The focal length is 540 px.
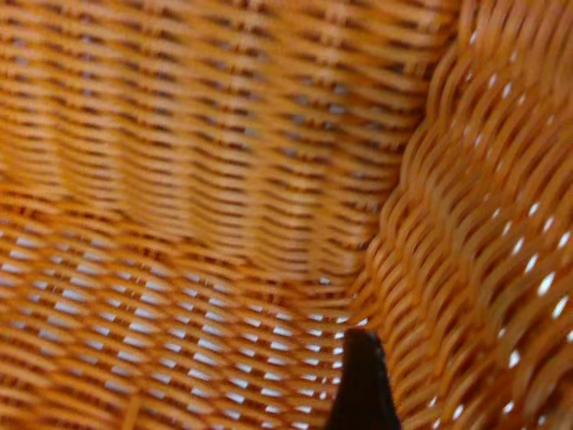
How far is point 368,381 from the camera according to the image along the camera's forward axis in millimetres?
100
